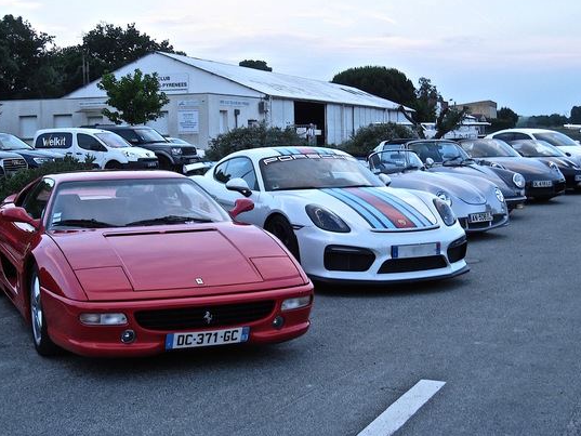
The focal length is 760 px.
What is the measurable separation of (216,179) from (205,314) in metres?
5.14

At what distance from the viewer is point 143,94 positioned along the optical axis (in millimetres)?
33589

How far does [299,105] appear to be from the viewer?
4970 centimetres

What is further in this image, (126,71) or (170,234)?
(126,71)

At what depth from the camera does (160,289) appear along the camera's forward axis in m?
4.60

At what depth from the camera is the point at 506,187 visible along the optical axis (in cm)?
1319

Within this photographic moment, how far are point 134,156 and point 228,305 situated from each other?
1705 cm

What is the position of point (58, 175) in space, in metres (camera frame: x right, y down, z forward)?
(-1.90, -0.35, 6.21)

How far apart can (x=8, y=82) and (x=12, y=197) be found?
62.9 m

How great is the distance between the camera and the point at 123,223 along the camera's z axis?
5.58m

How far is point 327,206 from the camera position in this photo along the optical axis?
7616 millimetres

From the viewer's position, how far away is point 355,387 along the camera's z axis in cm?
444

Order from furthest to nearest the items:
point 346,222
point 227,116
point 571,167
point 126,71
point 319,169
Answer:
1. point 126,71
2. point 227,116
3. point 571,167
4. point 319,169
5. point 346,222

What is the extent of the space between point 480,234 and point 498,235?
0.98ft

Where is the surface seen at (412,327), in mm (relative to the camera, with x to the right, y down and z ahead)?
(952, 851, 5911)

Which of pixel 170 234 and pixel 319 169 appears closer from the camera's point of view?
pixel 170 234

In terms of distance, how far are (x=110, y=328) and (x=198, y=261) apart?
0.74 m

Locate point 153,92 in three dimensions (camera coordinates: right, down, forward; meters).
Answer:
(-6.21, -5.67, 34.28)

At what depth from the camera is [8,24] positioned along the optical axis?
72459mm

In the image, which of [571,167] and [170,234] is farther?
[571,167]

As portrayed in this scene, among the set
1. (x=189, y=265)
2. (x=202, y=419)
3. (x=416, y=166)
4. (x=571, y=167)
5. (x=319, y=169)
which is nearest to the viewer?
(x=202, y=419)

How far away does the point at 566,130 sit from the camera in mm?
49275

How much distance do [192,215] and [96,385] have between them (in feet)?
5.67
